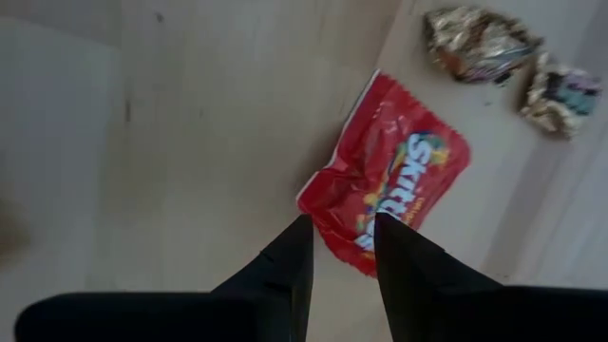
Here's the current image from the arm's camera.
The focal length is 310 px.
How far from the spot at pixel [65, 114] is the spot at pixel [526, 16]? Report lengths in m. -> 0.197
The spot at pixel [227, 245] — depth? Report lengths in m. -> 0.131
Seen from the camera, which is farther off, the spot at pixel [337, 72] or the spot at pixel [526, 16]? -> spot at pixel [526, 16]
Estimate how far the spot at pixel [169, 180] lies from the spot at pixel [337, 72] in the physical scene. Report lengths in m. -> 0.078
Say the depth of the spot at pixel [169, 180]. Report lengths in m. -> 0.117
